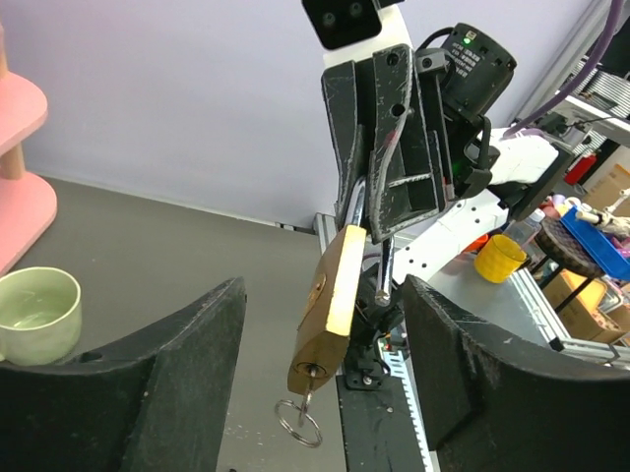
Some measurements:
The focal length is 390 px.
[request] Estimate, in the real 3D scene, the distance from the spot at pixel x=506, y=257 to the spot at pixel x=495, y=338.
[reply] approx. 86.4 cm
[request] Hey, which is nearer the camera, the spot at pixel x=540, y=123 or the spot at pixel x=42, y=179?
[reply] the spot at pixel x=42, y=179
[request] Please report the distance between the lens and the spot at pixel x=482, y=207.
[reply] approx. 53.8 cm
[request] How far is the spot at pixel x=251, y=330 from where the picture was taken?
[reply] approx. 59.8 cm
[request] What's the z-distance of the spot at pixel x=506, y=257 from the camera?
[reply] approx. 86.0 cm
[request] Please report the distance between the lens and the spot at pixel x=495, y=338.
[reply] approx. 8.5 cm
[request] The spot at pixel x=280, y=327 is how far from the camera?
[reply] approx. 62.1 cm
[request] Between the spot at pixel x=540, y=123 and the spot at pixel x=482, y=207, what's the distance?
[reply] approx. 48.1 cm
